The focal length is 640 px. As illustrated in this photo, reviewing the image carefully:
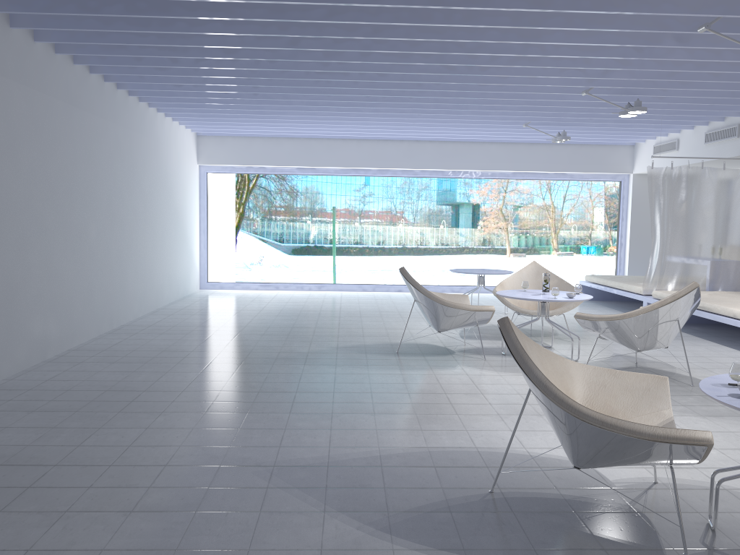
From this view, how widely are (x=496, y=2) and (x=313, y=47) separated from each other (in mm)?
1576

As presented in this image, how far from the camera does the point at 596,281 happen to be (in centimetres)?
928

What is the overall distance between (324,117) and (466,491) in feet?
21.3

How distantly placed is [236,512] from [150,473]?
59 cm

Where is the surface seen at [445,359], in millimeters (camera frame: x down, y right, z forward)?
(690, 635, 5392)

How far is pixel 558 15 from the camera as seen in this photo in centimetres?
427

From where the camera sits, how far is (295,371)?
486 cm

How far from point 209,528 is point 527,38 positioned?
12.7 ft

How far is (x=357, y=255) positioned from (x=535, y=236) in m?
3.42

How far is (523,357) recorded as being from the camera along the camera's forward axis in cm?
247

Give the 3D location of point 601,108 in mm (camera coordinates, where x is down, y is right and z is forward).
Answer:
(-1966, 2699, 7467)

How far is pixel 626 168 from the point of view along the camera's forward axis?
10.4m

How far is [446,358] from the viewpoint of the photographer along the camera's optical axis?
5.45m

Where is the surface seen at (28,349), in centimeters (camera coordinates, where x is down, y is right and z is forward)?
(54, -257, 483)

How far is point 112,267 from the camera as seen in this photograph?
6.53m

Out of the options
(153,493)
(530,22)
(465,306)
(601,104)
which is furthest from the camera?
(601,104)

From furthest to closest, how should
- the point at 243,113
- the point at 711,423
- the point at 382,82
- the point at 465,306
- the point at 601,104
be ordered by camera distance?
the point at 243,113
the point at 601,104
the point at 382,82
the point at 465,306
the point at 711,423

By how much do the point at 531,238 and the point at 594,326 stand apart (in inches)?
297

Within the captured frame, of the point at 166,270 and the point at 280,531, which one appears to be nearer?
the point at 280,531

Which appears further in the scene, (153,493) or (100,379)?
(100,379)

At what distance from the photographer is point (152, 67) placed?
19.4ft

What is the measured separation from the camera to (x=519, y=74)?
18.6 ft

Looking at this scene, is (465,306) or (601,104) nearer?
(465,306)
